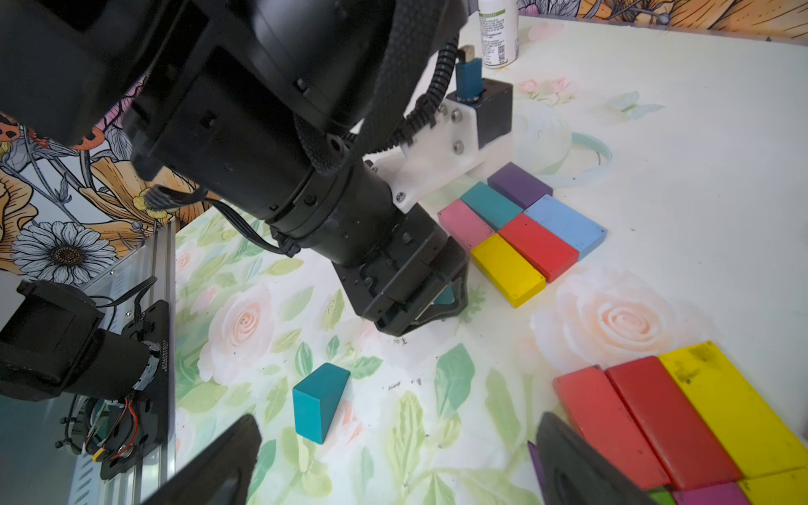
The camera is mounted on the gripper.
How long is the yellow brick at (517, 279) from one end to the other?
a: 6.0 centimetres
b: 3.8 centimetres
a
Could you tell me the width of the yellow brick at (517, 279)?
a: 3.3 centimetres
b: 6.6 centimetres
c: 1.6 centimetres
a
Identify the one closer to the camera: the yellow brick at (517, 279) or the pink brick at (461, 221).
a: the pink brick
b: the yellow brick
b
